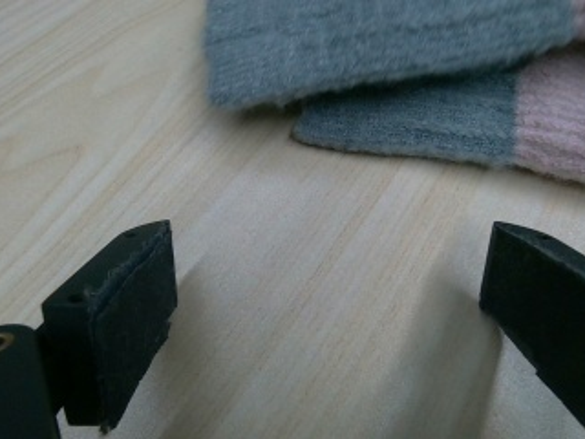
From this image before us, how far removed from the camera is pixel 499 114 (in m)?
0.117

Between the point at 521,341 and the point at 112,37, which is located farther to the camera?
the point at 112,37

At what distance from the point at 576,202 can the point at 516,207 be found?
0.019m

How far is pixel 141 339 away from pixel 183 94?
0.302ft

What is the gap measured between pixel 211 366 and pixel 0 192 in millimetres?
84

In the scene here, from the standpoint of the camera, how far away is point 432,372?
0.095 m

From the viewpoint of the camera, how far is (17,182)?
12.1 centimetres

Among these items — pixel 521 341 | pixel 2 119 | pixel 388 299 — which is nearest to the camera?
pixel 521 341

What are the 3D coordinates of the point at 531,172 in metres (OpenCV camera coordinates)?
(0.074, -0.014, 0.121)

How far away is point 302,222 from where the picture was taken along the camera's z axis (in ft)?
0.374

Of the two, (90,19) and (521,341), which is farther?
(90,19)

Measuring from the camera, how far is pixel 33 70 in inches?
5.65

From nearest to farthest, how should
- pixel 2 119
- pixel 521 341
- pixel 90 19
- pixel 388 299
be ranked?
pixel 521 341
pixel 388 299
pixel 2 119
pixel 90 19

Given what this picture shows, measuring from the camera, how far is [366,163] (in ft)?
0.404

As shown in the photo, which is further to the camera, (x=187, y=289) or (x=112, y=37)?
(x=112, y=37)

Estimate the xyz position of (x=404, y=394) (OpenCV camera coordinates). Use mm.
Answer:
(26, 41, 93)

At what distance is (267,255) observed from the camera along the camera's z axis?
0.109 meters

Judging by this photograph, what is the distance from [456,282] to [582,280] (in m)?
0.041

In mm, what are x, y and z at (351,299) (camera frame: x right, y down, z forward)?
(15, 21, 103)

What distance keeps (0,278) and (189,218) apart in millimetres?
52

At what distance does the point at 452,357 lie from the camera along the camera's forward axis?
0.316 ft

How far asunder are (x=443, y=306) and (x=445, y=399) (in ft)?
0.073

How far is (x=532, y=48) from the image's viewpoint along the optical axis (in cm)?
10.9
